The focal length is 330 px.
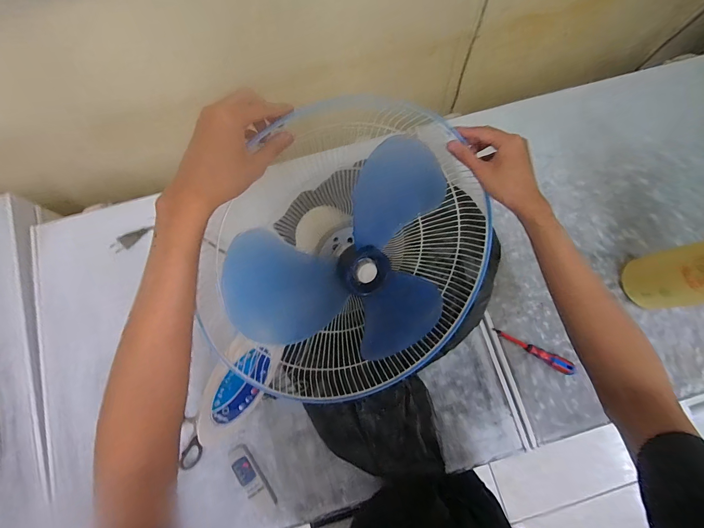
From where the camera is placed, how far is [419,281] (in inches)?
23.88

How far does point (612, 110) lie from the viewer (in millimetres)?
759

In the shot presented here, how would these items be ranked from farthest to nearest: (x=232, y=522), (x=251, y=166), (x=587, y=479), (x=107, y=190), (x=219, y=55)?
(x=587, y=479)
(x=107, y=190)
(x=219, y=55)
(x=232, y=522)
(x=251, y=166)

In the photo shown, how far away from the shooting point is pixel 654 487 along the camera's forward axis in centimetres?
30.6

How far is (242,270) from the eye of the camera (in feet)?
1.428

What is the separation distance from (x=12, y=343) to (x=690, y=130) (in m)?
1.487

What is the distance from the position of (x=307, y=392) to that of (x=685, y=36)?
4.940 feet

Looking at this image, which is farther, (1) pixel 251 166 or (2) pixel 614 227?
(2) pixel 614 227

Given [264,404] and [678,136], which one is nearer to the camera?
[264,404]

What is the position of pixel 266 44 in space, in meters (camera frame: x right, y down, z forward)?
(-0.215, -0.550, 0.829)

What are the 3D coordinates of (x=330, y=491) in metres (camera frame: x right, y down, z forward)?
(-0.037, 0.404, 0.586)

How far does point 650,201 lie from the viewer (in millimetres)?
707

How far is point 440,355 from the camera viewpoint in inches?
24.11

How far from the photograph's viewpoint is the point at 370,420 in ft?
1.927

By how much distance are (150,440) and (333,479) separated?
416 mm

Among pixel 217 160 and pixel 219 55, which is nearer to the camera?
pixel 217 160

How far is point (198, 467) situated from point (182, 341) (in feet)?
1.368

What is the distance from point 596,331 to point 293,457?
1.712 feet

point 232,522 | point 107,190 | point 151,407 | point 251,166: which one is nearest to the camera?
point 151,407

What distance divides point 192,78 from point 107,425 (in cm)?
86.7

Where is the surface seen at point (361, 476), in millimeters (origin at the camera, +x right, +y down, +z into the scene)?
(16, 372, 579)

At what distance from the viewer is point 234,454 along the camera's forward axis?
0.587m

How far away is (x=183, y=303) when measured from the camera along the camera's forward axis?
0.995ft
